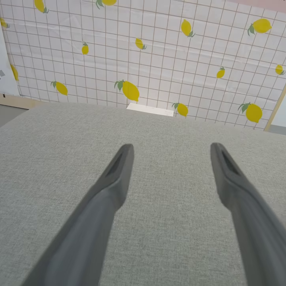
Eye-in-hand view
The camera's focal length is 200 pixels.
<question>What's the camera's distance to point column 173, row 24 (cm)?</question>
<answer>71.0cm</answer>
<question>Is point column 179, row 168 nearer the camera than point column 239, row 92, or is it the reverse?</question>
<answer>Point column 179, row 168</answer>
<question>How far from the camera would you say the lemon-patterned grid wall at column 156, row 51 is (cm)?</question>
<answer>77.8cm</answer>
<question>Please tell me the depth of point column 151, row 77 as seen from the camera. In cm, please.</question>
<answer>84.5cm</answer>
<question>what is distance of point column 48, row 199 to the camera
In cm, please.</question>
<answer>22.0cm</answer>
